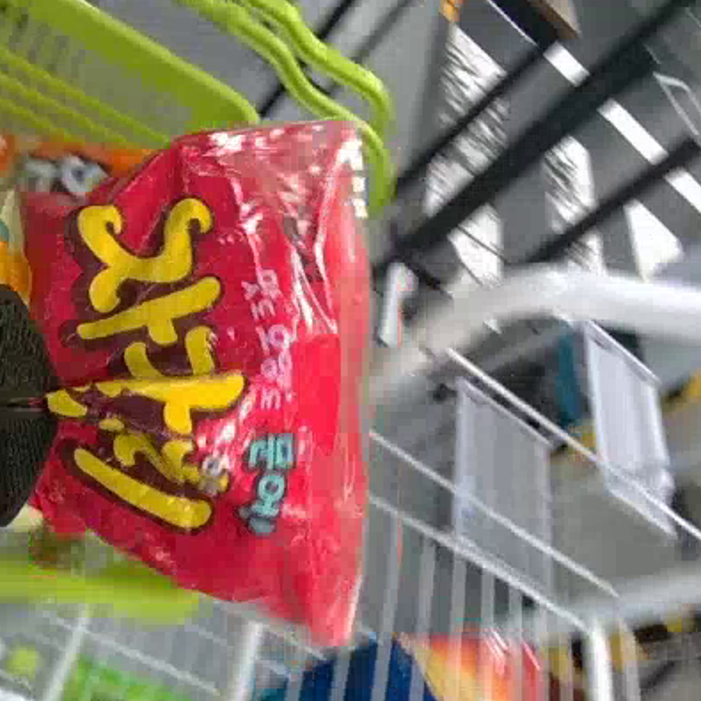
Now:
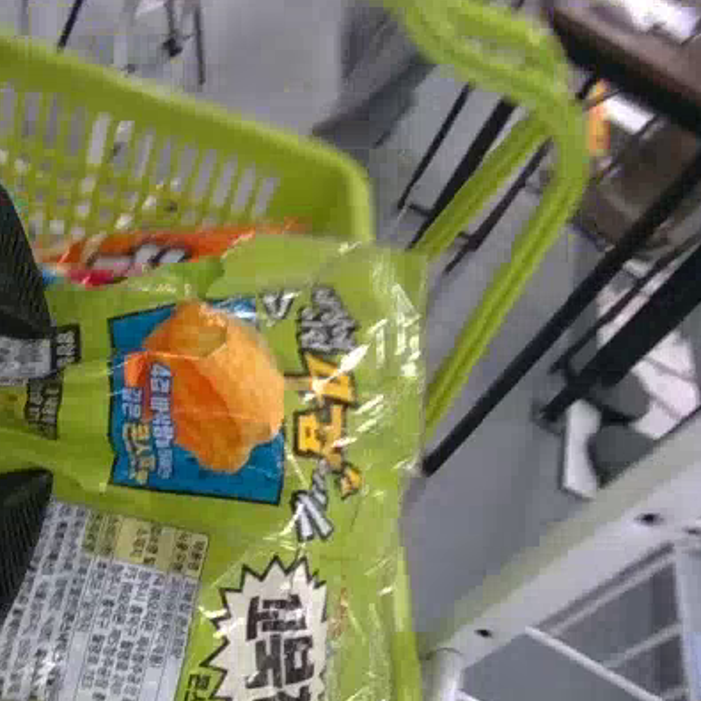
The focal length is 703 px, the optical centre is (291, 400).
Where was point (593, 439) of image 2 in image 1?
[408, 300]
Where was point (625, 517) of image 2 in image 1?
[419, 345]
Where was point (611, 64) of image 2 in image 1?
out of view
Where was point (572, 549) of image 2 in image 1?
[387, 363]
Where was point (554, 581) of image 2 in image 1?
[374, 383]
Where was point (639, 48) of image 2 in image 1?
out of view
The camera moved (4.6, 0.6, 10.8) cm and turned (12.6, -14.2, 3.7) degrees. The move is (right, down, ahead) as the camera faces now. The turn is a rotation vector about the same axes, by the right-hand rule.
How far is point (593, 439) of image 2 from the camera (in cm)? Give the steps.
In image 1: (408, 300)
Lens distortion: small
With the camera's turn undone = (408, 300) rotated by (-12.6, 14.2, -3.7) degrees = (595, 441)
Shift in x = 595 − 593 = 2 px, too small to triangulate
Depth by eye ≈ 203.8 cm
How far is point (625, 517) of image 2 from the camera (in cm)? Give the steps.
In image 1: (419, 345)
Lens distortion: small
With the camera's turn undone = (419, 345) rotated by (-12.6, 14.2, -3.7) degrees = (615, 488)
Shift in y = 488 − 517 = -29 px
Pixels from centre = 488 − 400 = 88 px
Depth = (focal length × move down − pixels from centre × move ahead) / shift = (703 × 0.6 − 88 × 10.8) / (-29) = (421.8 − 950.4) / (-29) = -528.6 / (-29) = 18.2 cm
